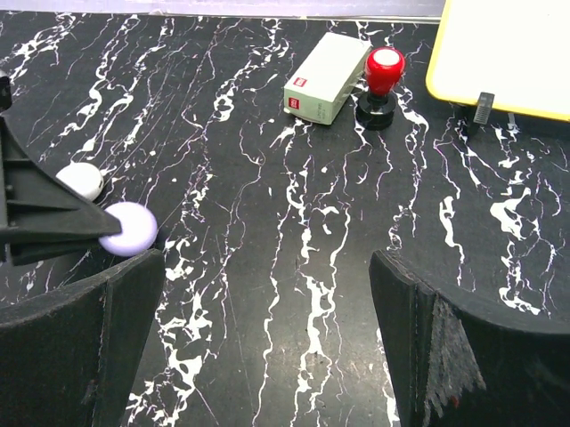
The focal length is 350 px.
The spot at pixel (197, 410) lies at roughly 258mm from the camera.
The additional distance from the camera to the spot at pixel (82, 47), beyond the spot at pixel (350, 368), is 228mm.
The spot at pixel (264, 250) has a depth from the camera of 318mm.
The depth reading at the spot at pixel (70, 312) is 82mm.
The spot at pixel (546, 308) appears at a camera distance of 276mm.
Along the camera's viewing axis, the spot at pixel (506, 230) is 310mm out.
